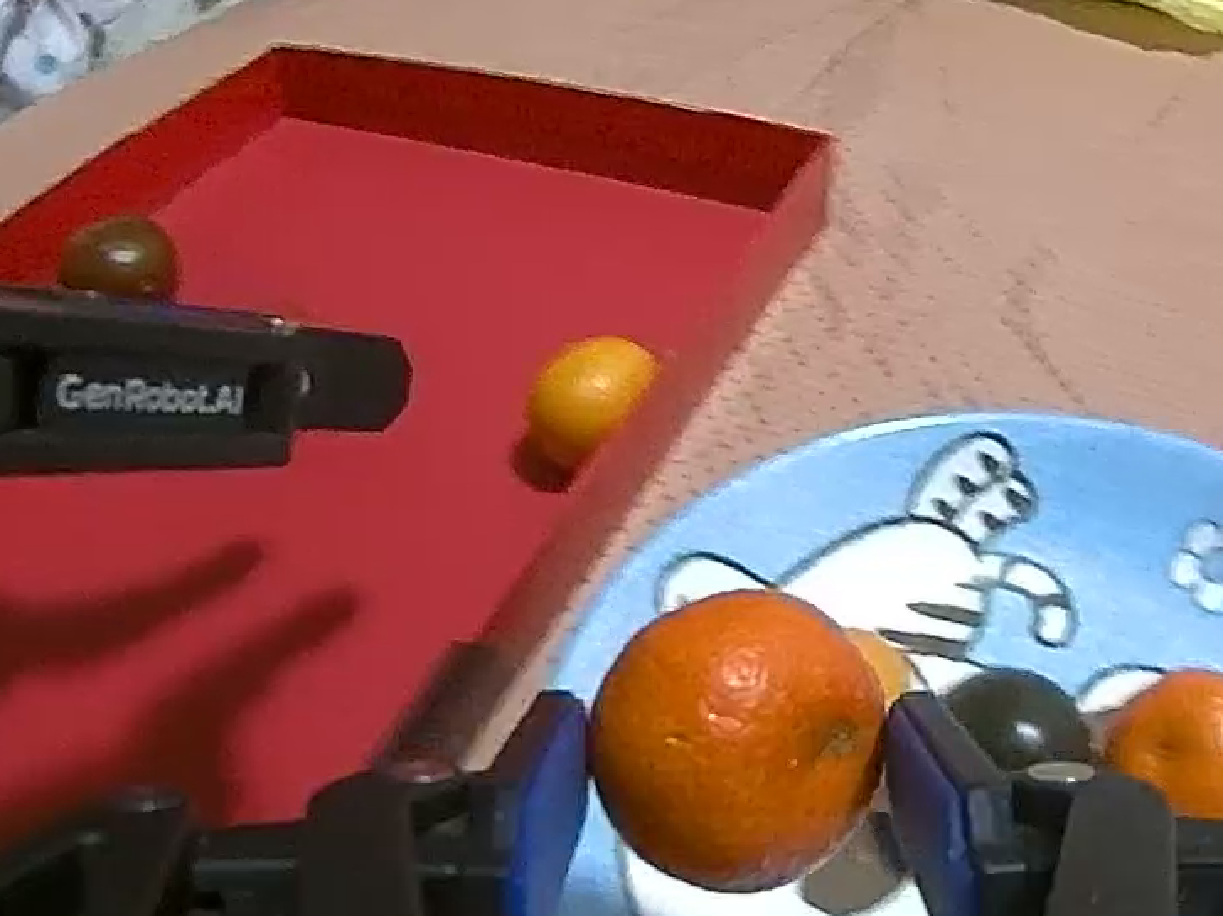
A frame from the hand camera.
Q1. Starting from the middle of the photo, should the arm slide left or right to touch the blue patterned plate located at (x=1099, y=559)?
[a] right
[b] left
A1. a

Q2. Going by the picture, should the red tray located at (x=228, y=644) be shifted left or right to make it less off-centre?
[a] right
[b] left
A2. a

